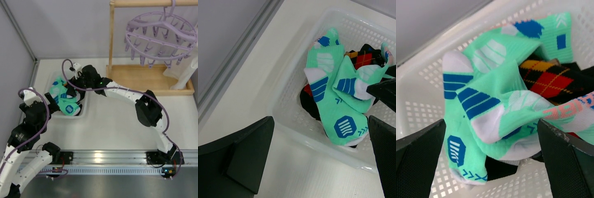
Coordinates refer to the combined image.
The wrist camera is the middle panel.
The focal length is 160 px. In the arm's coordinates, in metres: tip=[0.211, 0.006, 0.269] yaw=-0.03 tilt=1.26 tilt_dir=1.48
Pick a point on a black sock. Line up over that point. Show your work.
Black sock: at (307, 103)
Where the gripper would land: (304, 141)
Gap right in the picture ≈ 0.009 m
Gap up in the picture ≈ 0.088 m
Picture right, in the arm's axes = (cos(yaw), sin(yaw)) = (cos(-0.03), sin(-0.03)) = (1.000, -0.030)
Picture up, in the arm's axes = (-sin(yaw), cos(yaw)) = (0.030, 1.000)
Move = gap right × picture right + gap up × picture up = 0.009 × (1.000, -0.030) + 0.088 × (0.030, 1.000) = (0.012, 0.088) m
Goal = tip + move = (0.211, 0.006) + (0.012, 0.088) = (0.223, 0.094) m
Length of the move = √(0.012² + 0.088²) = 0.089 m
Lined up before moving (within 0.02 m)? 0.089 ≥ 0.02, so no
